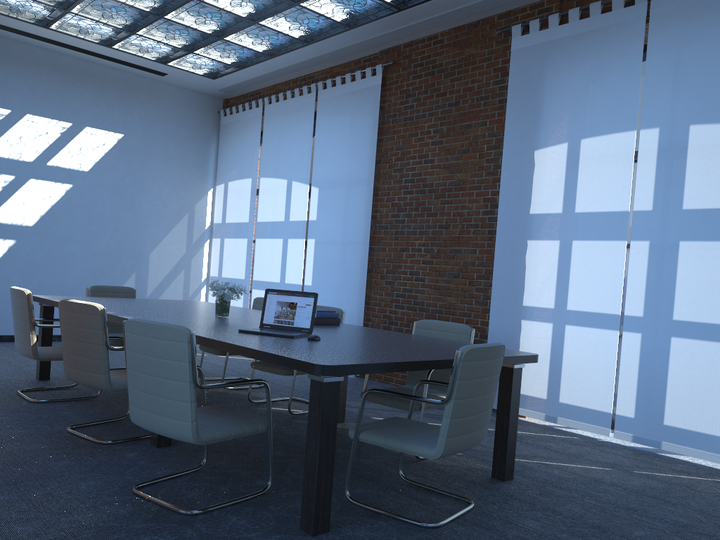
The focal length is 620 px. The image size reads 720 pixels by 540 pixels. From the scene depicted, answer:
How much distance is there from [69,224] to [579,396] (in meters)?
7.17

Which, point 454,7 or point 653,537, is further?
point 454,7

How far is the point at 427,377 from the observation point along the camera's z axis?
13.8ft

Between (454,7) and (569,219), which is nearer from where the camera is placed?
(569,219)

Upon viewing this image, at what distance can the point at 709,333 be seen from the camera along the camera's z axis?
4.71m

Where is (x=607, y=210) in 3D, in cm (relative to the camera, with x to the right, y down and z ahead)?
(212, -72, 534)

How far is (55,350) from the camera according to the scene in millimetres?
5288

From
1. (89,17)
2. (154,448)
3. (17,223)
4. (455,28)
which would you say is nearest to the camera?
(154,448)

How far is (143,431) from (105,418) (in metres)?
0.47

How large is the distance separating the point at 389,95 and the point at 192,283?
4664 mm

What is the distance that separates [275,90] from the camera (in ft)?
30.4

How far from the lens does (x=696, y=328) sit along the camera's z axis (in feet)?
15.7

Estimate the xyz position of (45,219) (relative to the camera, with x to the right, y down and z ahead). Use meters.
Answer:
(-4.35, -1.04, 8.61)

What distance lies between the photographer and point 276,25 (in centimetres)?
712

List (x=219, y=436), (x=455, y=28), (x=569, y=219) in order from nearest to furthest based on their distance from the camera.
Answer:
(x=219, y=436) < (x=569, y=219) < (x=455, y=28)

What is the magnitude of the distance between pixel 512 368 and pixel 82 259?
7163 mm

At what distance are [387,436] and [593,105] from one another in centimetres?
379

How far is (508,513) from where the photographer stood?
132 inches

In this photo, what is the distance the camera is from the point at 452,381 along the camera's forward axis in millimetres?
2970

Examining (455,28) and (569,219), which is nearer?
(569,219)

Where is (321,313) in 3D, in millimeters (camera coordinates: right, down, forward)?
(-307, 153, 4996)

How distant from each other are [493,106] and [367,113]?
1.83m

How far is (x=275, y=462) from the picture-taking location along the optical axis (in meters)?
3.96
